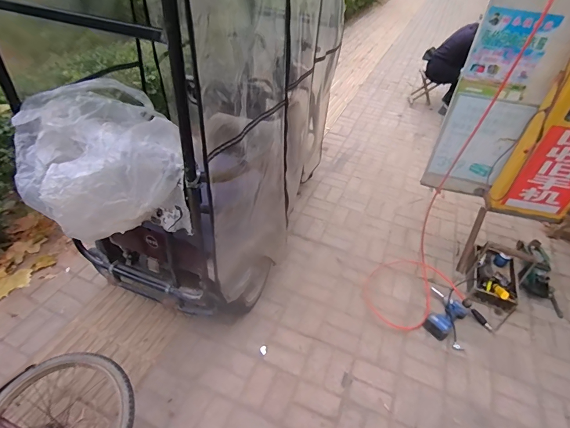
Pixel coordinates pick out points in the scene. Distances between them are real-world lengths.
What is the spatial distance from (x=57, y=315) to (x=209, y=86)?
148.3 centimetres

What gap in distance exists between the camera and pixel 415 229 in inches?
84.29

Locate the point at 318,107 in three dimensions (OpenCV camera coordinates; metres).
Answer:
(0.225, -0.709, 2.185)

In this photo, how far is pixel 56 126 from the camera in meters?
0.97

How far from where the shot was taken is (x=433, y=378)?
1.43 metres

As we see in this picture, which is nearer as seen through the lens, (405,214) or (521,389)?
(521,389)

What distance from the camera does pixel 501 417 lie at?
133.6cm

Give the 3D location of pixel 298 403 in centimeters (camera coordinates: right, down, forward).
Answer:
(5.4, 76.4, 134.0)

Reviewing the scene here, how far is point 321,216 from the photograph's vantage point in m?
2.18

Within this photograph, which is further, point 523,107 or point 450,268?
point 450,268

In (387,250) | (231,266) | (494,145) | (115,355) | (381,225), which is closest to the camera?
(231,266)

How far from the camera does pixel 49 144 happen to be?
3.184 ft

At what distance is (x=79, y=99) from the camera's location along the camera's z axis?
1022 millimetres

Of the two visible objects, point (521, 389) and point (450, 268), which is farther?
point (450, 268)

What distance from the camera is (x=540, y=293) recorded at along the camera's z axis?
1.73 m

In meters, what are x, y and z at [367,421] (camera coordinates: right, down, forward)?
(0.328, 0.826, 1.318)

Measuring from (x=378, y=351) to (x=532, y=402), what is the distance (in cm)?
63.5

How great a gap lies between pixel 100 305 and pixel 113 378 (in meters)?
0.61

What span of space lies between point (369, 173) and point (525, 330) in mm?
1417

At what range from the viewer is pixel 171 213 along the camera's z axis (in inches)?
43.43

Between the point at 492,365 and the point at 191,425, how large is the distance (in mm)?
1330

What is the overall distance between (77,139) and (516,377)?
1.94m

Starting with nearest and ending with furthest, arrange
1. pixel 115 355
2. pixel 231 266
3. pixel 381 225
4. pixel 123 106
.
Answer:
pixel 123 106, pixel 231 266, pixel 115 355, pixel 381 225
